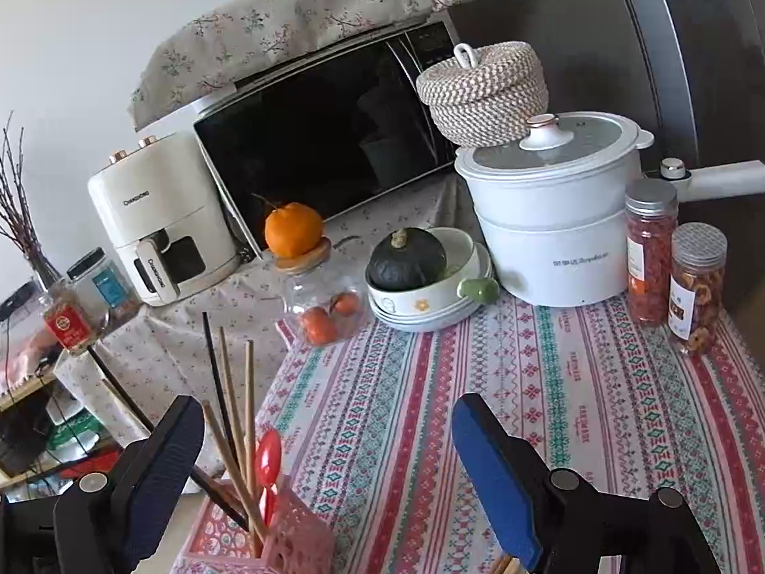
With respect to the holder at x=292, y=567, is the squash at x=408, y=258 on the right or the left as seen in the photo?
Right
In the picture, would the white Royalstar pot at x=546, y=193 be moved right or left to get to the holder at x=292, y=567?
Left
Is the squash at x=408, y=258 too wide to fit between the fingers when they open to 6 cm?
Yes
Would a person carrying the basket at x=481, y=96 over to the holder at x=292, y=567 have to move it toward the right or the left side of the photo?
Left
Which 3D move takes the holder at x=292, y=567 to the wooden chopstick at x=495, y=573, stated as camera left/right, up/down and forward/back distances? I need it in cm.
14.7 cm to the right, 0.6 cm down, 1.8 cm back
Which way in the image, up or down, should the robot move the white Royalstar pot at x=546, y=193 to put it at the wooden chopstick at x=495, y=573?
Down
